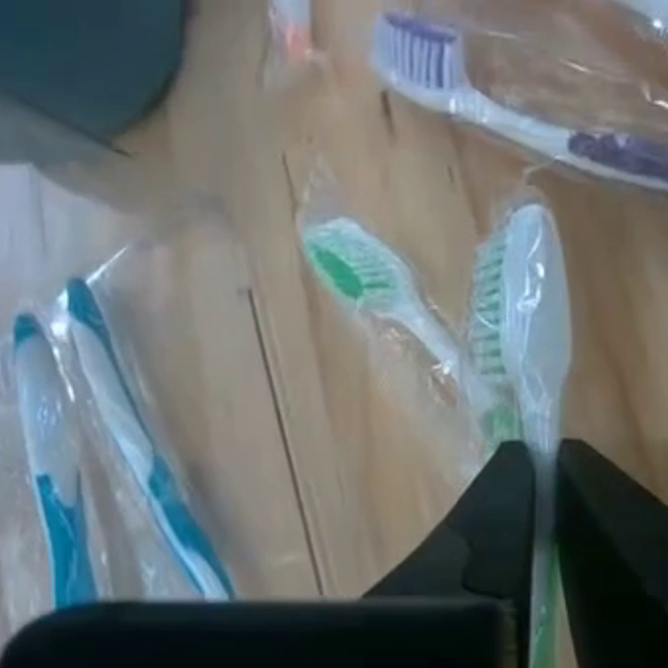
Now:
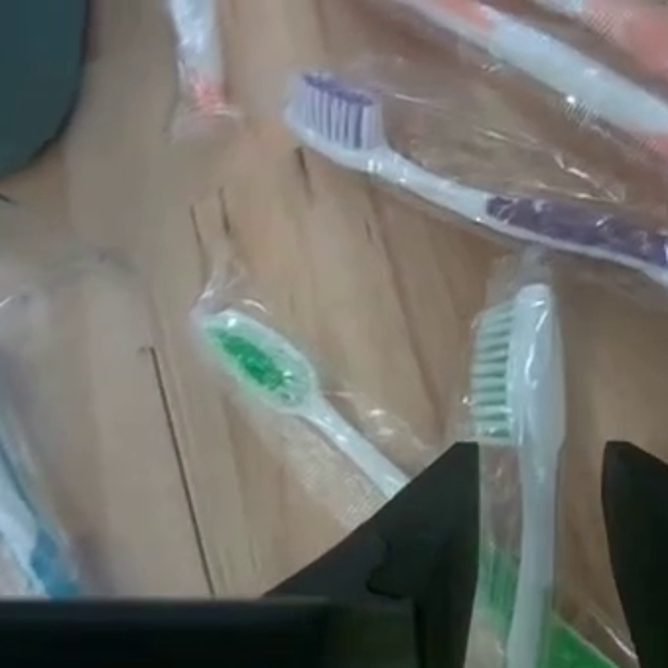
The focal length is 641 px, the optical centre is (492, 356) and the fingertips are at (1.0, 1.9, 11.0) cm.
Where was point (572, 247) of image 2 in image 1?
[655, 184]
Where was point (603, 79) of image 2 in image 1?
out of view
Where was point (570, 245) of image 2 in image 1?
[653, 182]
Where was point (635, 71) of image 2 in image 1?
out of view
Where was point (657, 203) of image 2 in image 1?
out of view
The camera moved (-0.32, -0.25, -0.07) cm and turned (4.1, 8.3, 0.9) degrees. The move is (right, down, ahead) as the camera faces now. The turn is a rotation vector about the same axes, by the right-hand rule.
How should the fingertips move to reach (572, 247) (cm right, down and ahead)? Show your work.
In image 1: (655, 184)
Lens distortion: small
With the camera's turn undone = (655, 184) rotated by (-4.1, -8.3, -0.9) degrees = (555, 234)
Shift in x = 555 - 572 = -17 px
Pixels from centre = 555 - 492 = 63 px
Depth = (focal length * move right - pixels from centre * move ahead) / shift = (641 * (-0.32) - 63 * (-0.07)) / (-17) = (-205.12 - (-4.41)) / (-17) = -200.71 / (-17) = 11.8 cm
Right of the camera = (x - centre x) * depth / focal length = (572 - 492) * 11.8 / 641 = 1.5 cm
Down from the camera = (y - centre y) * depth / focal length = (247 - 356) * 11.8 / 641 = -2.0 cm
Offset = (right, down, depth) - fingertips = (1.5, -2.0, 11.8) - (1.0, 1.9, 11.0) = (0.5, -3.9, 0.8) cm
Would closing now pinch that exact spot? no
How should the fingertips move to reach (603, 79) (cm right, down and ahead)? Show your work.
In image 1: out of view, so can't triangulate
Estimated depth ~ 13.0 cm
Right of the camera = (x - centre x) * depth / focal length = (603 - 492) * 13.0 / 641 = 2.3 cm
Down from the camera = (y - centre y) * depth / focal length = (79 - 356) * 13.0 / 641 = -5.6 cm
Offset = (right, down, depth) - fingertips = (2.3, -5.6, 13.0) - (1.0, 1.9, 11.0) = (1.3, -7.5, 2.0) cm
Would closing now pinch that exact spot? no
